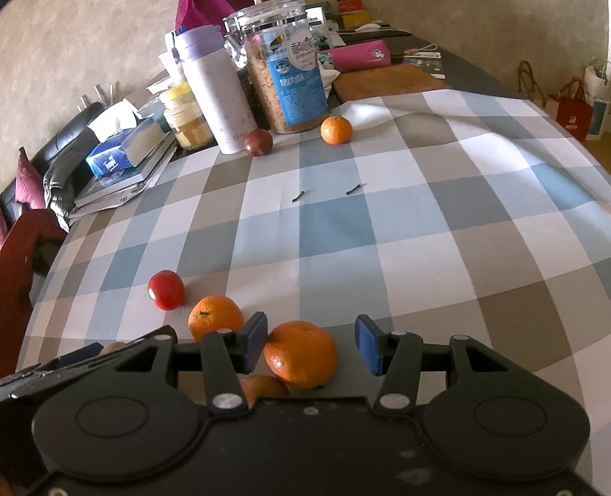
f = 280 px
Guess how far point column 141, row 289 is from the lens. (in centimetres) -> That's 26.3 centimetres.
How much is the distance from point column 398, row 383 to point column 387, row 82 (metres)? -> 0.472 metres or so.
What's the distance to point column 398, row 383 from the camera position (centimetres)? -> Around 6.2 centimetres.
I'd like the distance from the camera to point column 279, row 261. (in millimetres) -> Around 242 millimetres.
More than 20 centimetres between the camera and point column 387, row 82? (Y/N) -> Y.
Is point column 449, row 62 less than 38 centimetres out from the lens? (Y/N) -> N.
